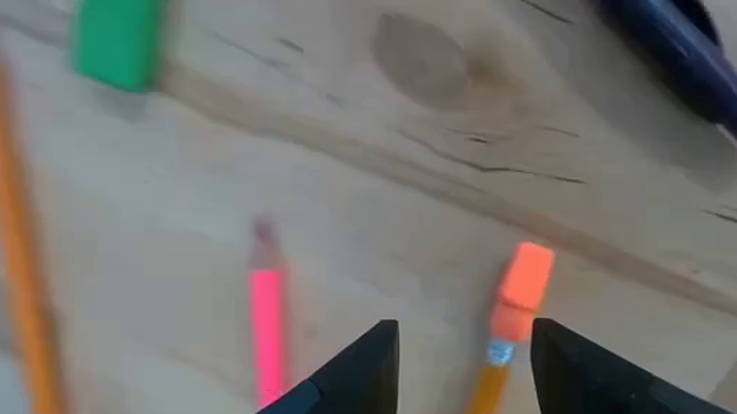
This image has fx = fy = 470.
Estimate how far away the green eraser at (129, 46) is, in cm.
11.9
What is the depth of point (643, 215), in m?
0.111
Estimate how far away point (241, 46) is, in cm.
12.0
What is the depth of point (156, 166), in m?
0.135
